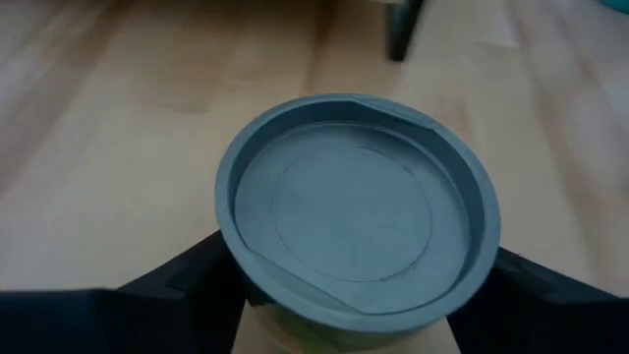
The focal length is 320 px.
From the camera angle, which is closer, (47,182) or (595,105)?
(47,182)

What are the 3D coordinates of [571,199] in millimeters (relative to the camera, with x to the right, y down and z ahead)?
(124, 9, 153)

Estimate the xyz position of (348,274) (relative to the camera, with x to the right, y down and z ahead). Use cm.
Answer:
(0.7, 2.2, 7.5)

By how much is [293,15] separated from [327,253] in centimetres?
19.5

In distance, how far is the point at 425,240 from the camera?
0.08 m

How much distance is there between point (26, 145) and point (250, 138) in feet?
0.43

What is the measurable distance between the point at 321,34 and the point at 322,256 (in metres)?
0.17

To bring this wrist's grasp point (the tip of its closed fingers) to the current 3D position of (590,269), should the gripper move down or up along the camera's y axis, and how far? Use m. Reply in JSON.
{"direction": "down", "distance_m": 0.019}

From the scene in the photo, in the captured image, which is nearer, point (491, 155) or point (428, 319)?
point (428, 319)

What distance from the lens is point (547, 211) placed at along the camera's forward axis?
148 millimetres

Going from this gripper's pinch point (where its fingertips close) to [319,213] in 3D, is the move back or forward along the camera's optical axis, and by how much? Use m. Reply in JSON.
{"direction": "back", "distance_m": 0.026}

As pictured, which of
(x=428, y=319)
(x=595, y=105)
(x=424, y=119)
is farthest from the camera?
(x=595, y=105)

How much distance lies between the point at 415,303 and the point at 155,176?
0.400 feet

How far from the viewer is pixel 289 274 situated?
0.07 meters

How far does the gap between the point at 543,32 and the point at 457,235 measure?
237 mm

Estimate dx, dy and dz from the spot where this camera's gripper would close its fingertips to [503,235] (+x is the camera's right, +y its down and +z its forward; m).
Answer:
(0.072, 0.005, 0.030)

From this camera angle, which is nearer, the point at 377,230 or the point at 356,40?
the point at 377,230

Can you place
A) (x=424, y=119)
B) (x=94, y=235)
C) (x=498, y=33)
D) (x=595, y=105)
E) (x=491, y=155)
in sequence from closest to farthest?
(x=424, y=119), (x=94, y=235), (x=491, y=155), (x=595, y=105), (x=498, y=33)

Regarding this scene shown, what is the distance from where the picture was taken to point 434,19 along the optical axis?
0.23m

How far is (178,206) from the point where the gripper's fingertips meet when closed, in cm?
7.4

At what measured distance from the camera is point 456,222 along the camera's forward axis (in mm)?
82

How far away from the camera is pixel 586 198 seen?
0.15m

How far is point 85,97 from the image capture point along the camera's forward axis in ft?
0.54

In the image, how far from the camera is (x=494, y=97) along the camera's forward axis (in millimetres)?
189

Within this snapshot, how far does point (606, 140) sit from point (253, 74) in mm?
204

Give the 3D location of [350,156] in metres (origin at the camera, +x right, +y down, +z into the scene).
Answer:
(0.010, -0.007, 0.092)

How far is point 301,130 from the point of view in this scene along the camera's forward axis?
0.10 m
